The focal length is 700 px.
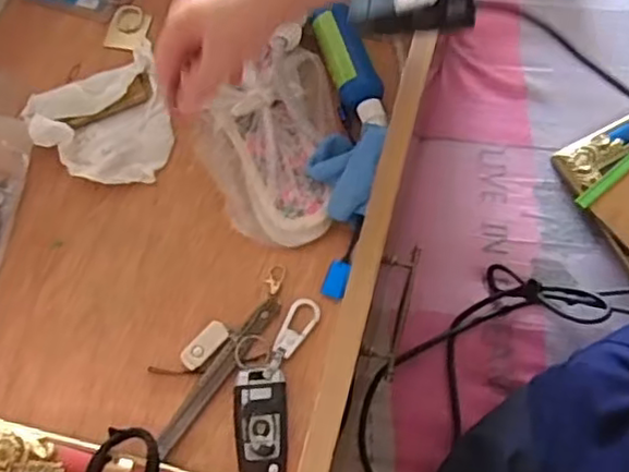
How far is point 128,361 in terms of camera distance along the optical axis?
1.732 ft

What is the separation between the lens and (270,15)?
449mm

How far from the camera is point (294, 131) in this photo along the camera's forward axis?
0.557m

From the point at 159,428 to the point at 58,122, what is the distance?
242 mm

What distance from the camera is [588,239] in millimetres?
570

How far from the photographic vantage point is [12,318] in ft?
1.788

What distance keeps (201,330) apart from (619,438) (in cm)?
29.3

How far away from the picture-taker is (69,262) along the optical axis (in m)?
0.556

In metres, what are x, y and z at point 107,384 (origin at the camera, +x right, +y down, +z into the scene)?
(-0.144, 0.102, 0.524)

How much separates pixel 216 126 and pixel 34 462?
270 millimetres

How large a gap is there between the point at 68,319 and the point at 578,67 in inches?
18.90

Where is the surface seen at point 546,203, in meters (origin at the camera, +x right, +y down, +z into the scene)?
(0.198, -0.029, 0.582)

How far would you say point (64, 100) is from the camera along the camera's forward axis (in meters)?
0.575

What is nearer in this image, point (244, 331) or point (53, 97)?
point (244, 331)

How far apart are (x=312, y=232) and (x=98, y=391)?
0.612ft

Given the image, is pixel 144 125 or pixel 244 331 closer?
pixel 244 331

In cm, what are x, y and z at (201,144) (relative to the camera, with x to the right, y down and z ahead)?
(-9.1, -7.7, 57.9)

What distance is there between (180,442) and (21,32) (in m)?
0.381

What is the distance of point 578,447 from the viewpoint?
0.398 metres

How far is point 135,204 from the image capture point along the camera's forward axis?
565 mm
